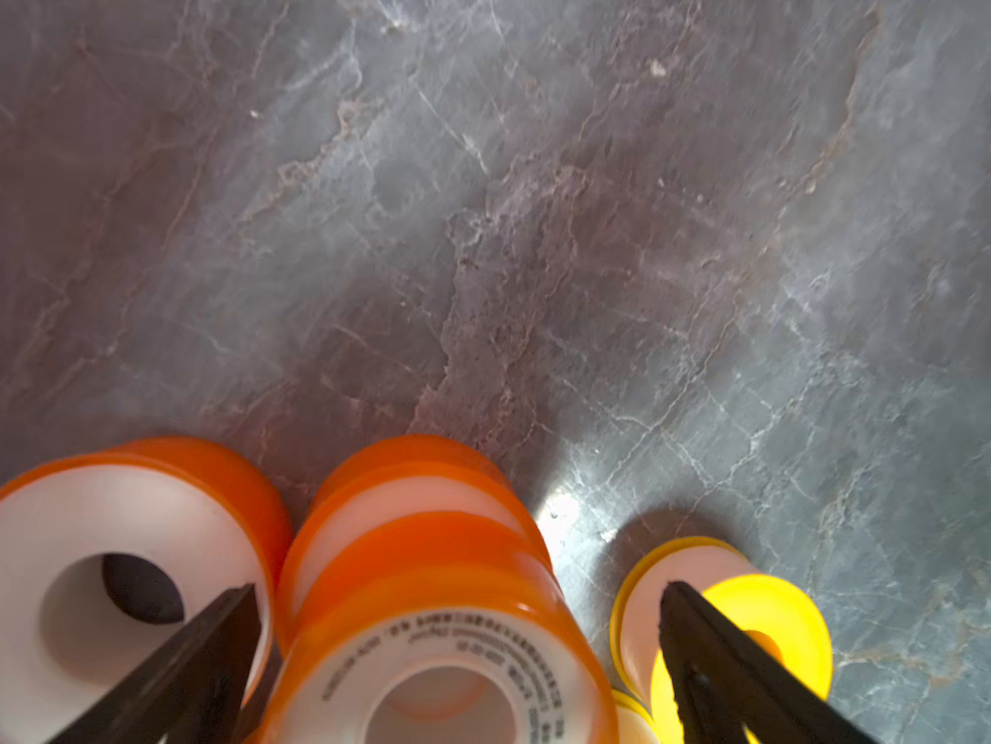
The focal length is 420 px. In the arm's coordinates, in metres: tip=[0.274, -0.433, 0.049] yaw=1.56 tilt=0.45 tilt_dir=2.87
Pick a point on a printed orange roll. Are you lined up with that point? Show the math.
Printed orange roll: pixel (432, 651)
Where the gripper would land: (456, 605)
Error right in the picture ≈ -0.007 m
Error up in the picture ≈ 0.005 m (measured in the arm's xy plane; from this camera angle, the point appears below the landing spot)
Picture right, in the arm's axes = (cos(yaw), sin(yaw)) = (cos(1.56), sin(1.56)) = (0.011, 1.000)
Picture up, in the arm's axes = (-sin(yaw), cos(yaw)) = (-1.000, 0.011)
Move = error right × picture right + error up × picture up = -0.007 × (0.011, 1.000) + 0.005 × (-1.000, 0.011) = (-0.005, -0.007) m
Target = tip + move = (0.274, -0.433) + (-0.005, -0.007) = (0.269, -0.440) m
Length of the move = √((-0.005)² + (-0.007)²) = 0.009 m
Lined up (within 0.02 m)? 0.009 < 0.02, so yes
